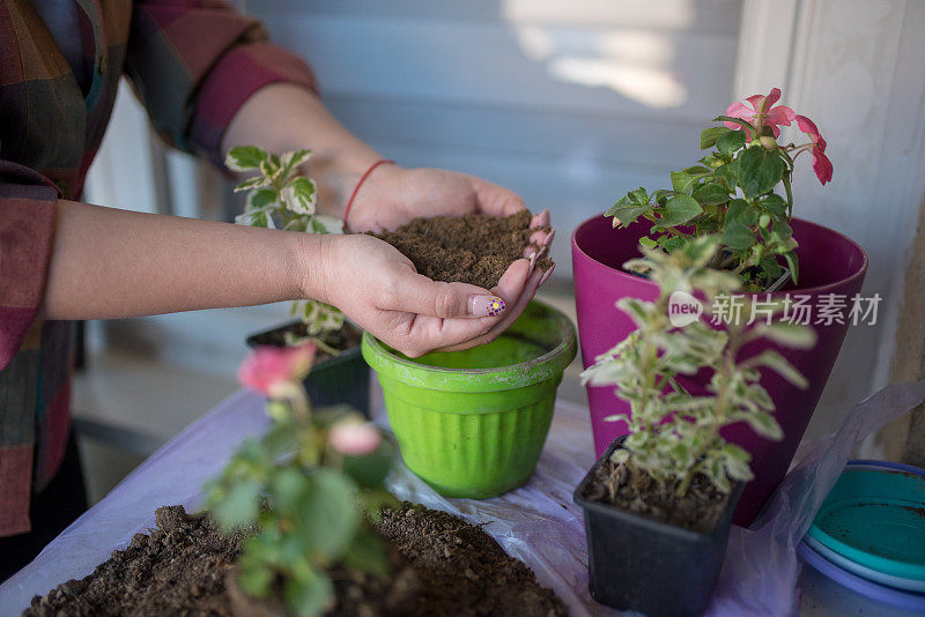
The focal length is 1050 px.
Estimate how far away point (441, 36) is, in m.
1.079
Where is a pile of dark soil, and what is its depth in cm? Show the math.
Position in the image: (466, 245)
Endpoints: (376, 236), (538, 247)
Apparent span = √((538 − 376)² + (247 − 236)²) = 162 px
Physical span ≈ 11.4 cm
Distance from the camera = focal length × physical span ÷ apparent span = 1050 × 11.4 ÷ 162 = 73.9 cm
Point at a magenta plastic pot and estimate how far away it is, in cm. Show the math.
Position in the image: (791, 401)
Endpoints: (576, 295), (830, 371)
Apparent span = √((830 − 576)² + (371 − 295)²) = 265 px
Physical span ≈ 17.1 cm
Distance from the camera = focal length × physical span ÷ apparent span = 1050 × 17.1 ÷ 265 = 67.8 cm
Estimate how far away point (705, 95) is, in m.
0.993
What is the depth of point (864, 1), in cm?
76.2
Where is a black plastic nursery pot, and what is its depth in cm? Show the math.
Position in the image: (331, 374)
Endpoints: (259, 332), (368, 396)
Apparent span = √((368 − 259)² + (396 − 332)²) = 126 px
Physical span ≈ 10.2 cm
Distance from the camera = focal length × physical span ÷ apparent span = 1050 × 10.2 ÷ 126 = 85.0 cm
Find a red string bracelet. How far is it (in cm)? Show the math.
Position in the image: (361, 184)
Endpoints: (343, 223), (382, 158)
Apparent span = √((382 − 343)² + (223 − 158)²) = 76 px
Physical span ≈ 6.0 cm
Distance from the camera = focal length × physical span ÷ apparent span = 1050 × 6.0 ÷ 76 = 82.9 cm
